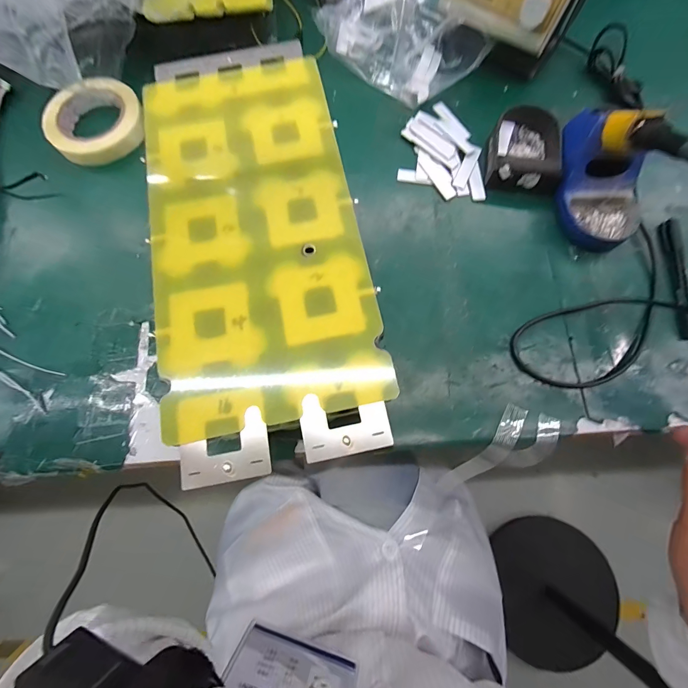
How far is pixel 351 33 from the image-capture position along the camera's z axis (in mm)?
448

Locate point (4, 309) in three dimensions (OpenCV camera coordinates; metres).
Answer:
(-0.377, -0.038, 0.362)

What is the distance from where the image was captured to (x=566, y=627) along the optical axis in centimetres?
83.6

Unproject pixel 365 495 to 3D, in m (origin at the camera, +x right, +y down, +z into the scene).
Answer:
(0.027, 0.188, 0.406)

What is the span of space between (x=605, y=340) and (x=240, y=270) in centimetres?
36.3

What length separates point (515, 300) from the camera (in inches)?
13.88

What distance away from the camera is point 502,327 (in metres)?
0.345

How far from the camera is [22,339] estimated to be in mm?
355

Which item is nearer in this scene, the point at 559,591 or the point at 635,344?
the point at 635,344

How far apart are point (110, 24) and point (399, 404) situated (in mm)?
555

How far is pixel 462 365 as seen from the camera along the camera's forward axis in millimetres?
337

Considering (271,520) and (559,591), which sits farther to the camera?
(559,591)

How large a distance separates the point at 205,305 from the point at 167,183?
0.100 metres

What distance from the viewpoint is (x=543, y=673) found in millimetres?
862

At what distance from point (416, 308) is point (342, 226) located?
0.161 m

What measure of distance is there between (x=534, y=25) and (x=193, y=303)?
470 millimetres

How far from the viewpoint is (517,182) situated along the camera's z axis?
375 mm

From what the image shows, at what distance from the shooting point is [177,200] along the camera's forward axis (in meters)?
0.229

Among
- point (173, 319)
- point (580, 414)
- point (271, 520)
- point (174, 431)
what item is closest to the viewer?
point (174, 431)

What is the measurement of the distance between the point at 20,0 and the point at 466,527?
826 mm

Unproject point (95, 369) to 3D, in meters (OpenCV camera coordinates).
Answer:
(-0.262, 0.026, 0.343)

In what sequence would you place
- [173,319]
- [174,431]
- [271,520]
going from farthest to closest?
[271,520]
[173,319]
[174,431]

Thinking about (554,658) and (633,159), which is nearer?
(633,159)
